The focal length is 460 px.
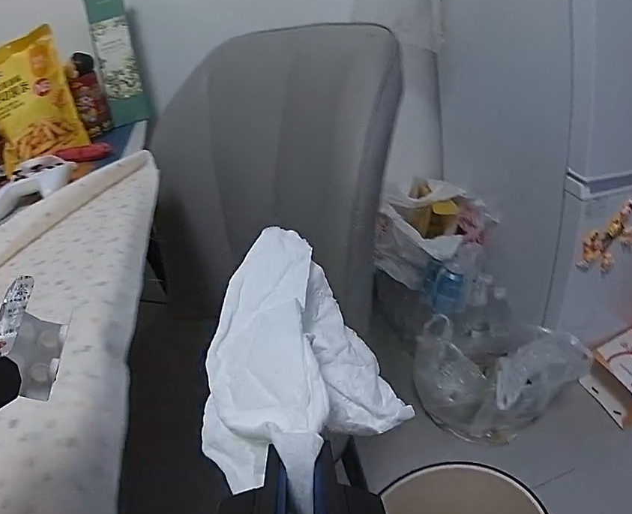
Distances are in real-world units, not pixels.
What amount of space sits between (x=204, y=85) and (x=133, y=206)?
0.909 ft

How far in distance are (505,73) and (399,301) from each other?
66.5cm

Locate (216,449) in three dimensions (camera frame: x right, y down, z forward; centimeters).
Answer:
(-3.2, 6.1, 13.5)

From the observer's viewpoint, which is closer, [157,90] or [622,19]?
[622,19]

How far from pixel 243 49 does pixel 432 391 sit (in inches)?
31.30

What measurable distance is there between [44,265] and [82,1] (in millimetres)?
796

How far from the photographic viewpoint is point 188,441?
0.573 meters

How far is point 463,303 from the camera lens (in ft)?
3.409

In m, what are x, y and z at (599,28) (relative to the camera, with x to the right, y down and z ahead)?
(0.477, -0.411, 0.606)

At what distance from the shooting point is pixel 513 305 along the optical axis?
1.103 m

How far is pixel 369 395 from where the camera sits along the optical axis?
0.138m

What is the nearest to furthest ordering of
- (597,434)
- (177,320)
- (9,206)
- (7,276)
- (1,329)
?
(1,329), (7,276), (9,206), (177,320), (597,434)

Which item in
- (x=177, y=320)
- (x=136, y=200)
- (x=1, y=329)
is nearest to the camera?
(x=1, y=329)

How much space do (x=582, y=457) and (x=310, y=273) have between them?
41.66 inches

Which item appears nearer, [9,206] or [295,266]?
[295,266]

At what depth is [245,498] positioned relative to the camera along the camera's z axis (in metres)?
0.087

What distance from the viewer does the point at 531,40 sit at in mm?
767

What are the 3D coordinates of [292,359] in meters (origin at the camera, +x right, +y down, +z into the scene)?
(-0.007, 0.030, 0.132)

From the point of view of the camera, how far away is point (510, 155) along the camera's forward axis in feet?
3.166

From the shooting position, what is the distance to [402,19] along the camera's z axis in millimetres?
1025

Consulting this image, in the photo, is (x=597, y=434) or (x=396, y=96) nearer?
(x=396, y=96)

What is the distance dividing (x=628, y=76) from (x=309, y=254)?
0.850 metres

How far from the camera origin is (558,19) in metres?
0.677
